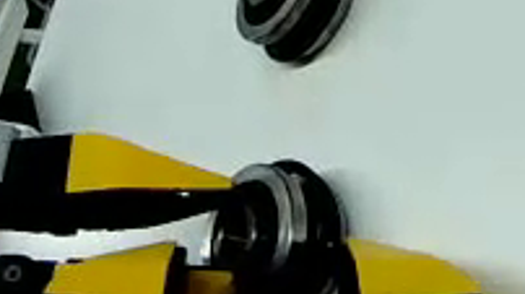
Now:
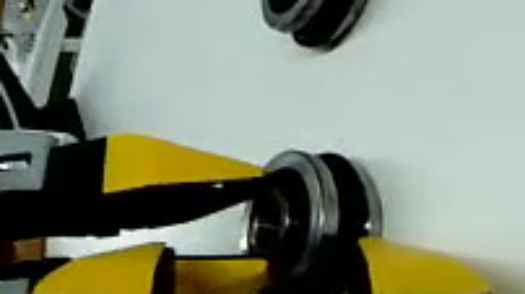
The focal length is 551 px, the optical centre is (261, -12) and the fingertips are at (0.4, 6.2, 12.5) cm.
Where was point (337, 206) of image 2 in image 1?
[306, 222]
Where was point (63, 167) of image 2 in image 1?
[25, 161]
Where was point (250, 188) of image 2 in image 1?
[217, 199]
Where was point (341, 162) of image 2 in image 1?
[312, 177]
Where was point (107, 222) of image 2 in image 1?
[67, 221]
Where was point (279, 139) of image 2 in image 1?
[246, 151]
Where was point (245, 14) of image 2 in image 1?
[218, 22]
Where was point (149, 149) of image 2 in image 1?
[115, 151]
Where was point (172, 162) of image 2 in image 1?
[139, 166]
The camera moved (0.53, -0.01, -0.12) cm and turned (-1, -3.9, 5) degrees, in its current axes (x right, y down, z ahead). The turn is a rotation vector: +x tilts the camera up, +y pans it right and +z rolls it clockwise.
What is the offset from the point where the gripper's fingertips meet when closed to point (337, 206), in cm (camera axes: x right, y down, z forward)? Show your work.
In image 1: (306, 222)
Lens distortion: noticeable, but triangulation still works here
With the camera's turn undone = (306, 222) rotated by (1, 3.9, -5) degrees = (363, 206)
Disparity in x = 363 - 337 = 26 px
Pixels from centre = 363 - 261 = 102 px
Depth = (focal length × move right - pixels from centre × move ahead) / disparity = (551 × 0.53 - 102 × (-0.12)) / 26 = (292.03 - (-12.24)) / 26 = 304.27 / 26 = 11.7 cm
Right of the camera ≈ 1.7 cm
Down from the camera ≈ 4.9 cm
Offset = (right, down, depth) - fingertips = (1.7, 4.9, 11.7) - (0.4, 6.2, 12.5) = (1.3, -1.3, -0.8) cm
Between the fingers? maybe
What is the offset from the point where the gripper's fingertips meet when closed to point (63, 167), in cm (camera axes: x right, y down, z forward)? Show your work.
In image 1: (25, 161)
Lens distortion: too large to triangulate
Depth by eye ≈ 15.3 cm
Right of the camera ≈ -6.0 cm
Down from the camera ≈ 5.4 cm
Offset = (right, down, depth) - fingertips = (-6.0, 5.4, 15.3) - (0.4, 6.2, 12.5) = (-6.4, -0.8, 2.8) cm
Between the fingers? no
